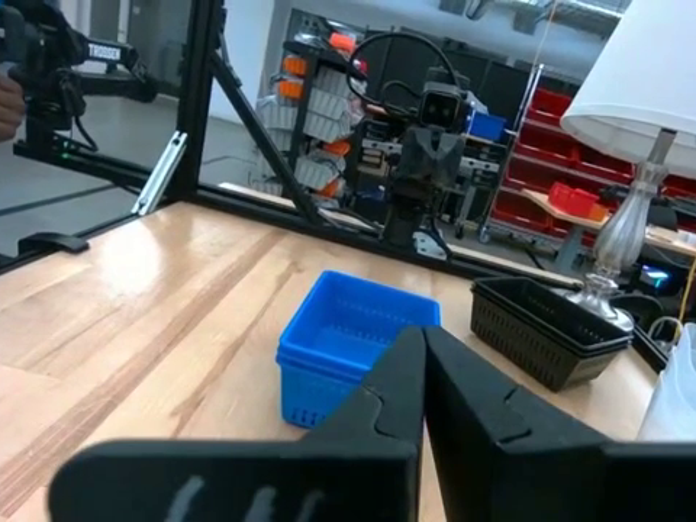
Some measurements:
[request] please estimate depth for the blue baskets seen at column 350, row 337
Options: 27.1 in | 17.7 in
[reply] 17.7 in
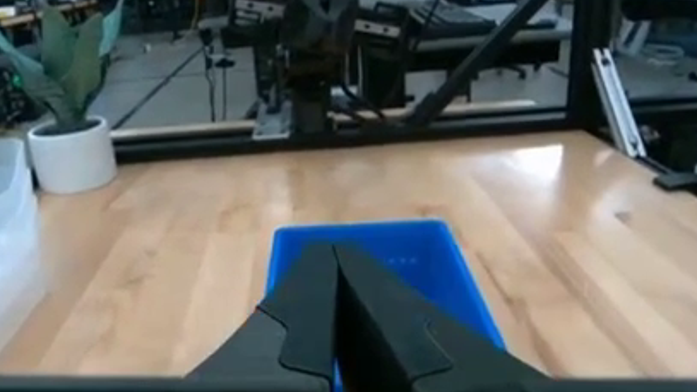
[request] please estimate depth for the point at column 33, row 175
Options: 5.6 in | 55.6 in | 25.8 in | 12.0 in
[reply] 25.8 in
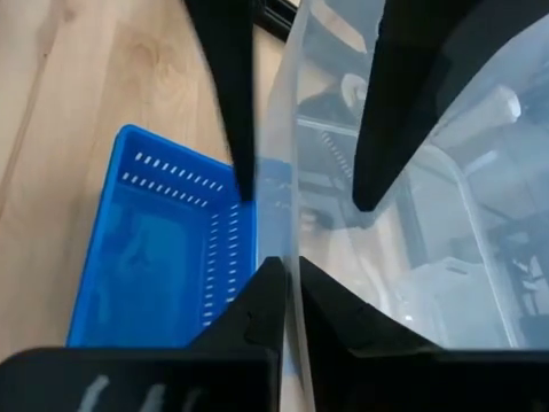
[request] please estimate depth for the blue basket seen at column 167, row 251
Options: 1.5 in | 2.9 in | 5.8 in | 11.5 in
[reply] 11.5 in
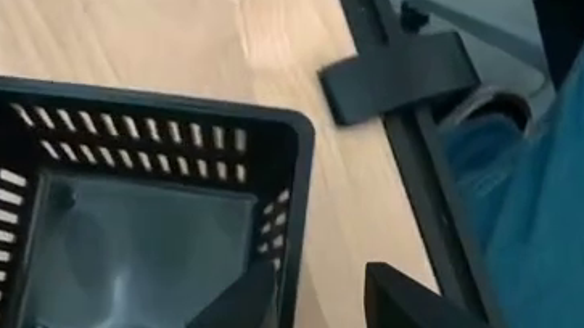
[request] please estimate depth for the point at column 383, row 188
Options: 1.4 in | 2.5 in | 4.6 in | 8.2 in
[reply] 8.2 in
